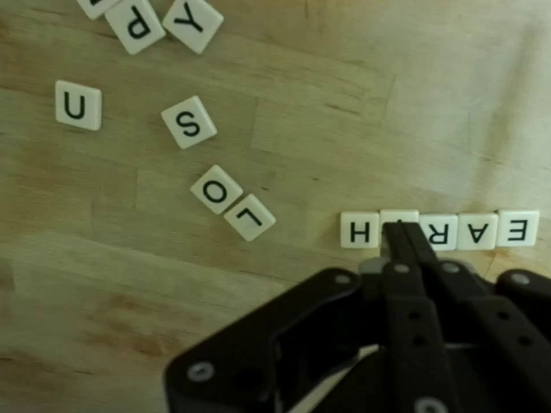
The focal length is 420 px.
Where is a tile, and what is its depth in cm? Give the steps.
Pixel: (216, 190)
Edges: (202, 175), (231, 204)
Apparent size = √((231 - 202)² + (204 - 175)²) = 41 px
Actual size ≈ 1.9 cm
Depth = focal length × actual size / apparent size = 420 × 1.9 / 41 = 19.5 cm
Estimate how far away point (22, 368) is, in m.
0.259
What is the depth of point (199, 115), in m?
0.187
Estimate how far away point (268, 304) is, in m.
0.109
